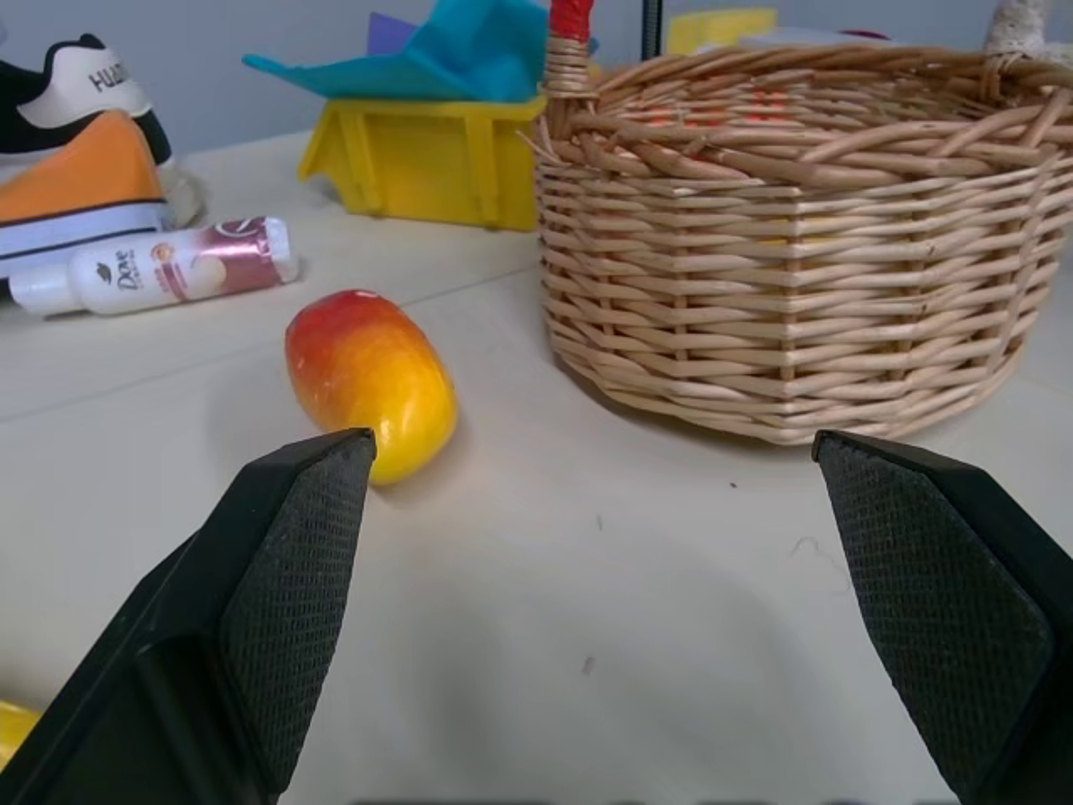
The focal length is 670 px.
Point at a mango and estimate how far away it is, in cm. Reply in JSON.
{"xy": [362, 364], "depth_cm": 22.3}
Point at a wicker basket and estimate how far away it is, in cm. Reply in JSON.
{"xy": [802, 238], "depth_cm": 19.5}
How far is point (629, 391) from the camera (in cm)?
24.7
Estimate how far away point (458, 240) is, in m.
0.411
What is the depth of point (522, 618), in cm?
19.0
